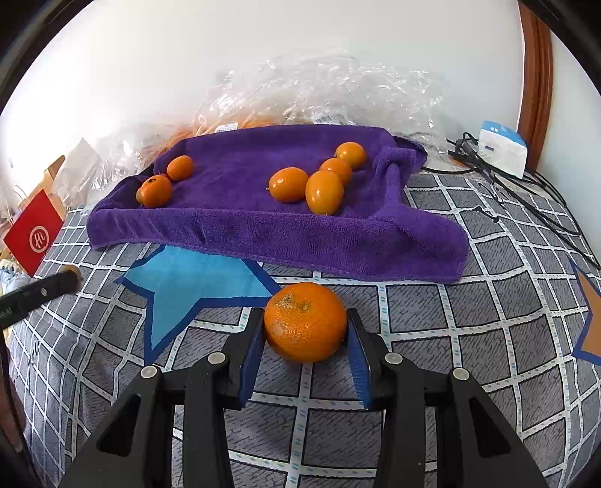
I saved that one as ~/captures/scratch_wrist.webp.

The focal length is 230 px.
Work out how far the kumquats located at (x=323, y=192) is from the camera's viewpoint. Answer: about 17.4cm
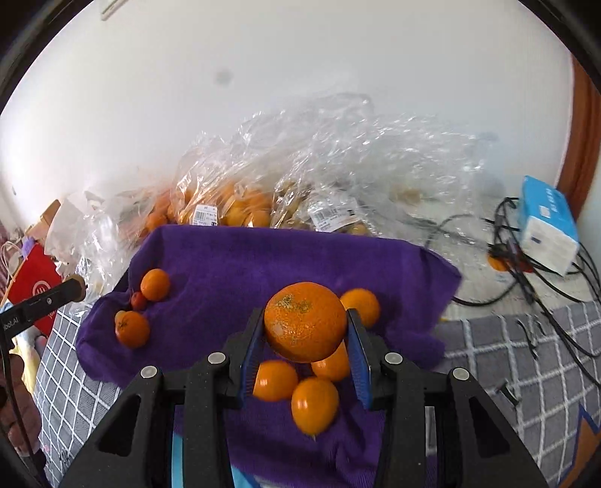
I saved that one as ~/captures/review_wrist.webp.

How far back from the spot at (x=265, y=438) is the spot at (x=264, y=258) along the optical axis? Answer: about 11.9cm
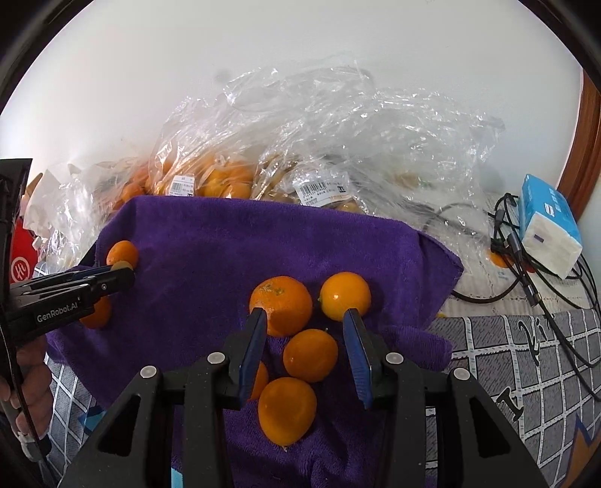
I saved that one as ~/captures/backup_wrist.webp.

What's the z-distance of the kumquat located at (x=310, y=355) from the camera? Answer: about 11.7cm
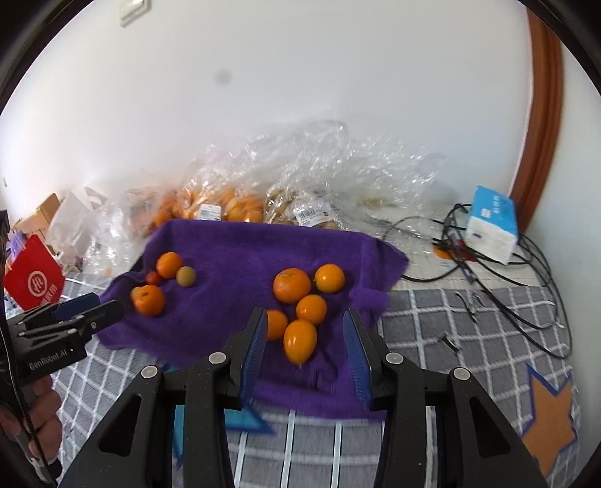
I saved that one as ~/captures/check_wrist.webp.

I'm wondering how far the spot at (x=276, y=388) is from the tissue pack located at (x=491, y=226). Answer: about 34.7cm
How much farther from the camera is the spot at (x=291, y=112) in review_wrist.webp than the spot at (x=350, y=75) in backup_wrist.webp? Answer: 5.6cm
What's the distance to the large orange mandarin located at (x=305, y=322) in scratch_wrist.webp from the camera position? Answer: about 9.7cm
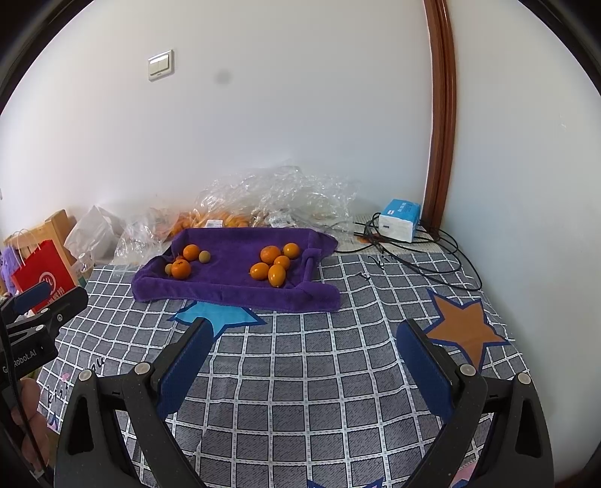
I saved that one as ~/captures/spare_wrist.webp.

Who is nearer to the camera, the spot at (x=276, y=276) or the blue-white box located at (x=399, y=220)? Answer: the spot at (x=276, y=276)
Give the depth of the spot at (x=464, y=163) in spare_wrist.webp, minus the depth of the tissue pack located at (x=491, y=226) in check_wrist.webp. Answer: 21.6cm
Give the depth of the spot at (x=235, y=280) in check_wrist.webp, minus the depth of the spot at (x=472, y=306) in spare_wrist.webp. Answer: -4.9cm
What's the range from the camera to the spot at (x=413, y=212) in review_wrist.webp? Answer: about 25.3cm
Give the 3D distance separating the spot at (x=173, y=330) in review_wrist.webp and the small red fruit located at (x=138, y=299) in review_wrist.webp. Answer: about 6.9cm
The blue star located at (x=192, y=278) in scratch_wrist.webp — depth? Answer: about 16.3cm
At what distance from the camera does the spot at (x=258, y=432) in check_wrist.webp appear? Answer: about 16.3cm
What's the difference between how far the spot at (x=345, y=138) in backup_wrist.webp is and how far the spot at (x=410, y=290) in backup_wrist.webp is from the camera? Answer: about 8.5cm
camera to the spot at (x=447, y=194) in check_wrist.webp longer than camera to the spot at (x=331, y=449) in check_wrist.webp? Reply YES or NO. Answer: YES
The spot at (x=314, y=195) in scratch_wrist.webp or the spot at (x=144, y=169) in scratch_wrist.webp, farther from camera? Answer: the spot at (x=144, y=169) in scratch_wrist.webp
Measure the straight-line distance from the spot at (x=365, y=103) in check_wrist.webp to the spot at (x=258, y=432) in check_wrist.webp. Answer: about 46.5cm
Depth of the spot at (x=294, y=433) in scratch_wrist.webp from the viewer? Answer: about 8.7cm
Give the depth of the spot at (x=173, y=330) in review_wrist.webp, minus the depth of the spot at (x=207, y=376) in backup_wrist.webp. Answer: 13.9cm
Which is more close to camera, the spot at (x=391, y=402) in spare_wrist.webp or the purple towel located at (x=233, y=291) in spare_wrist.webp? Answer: the spot at (x=391, y=402) in spare_wrist.webp
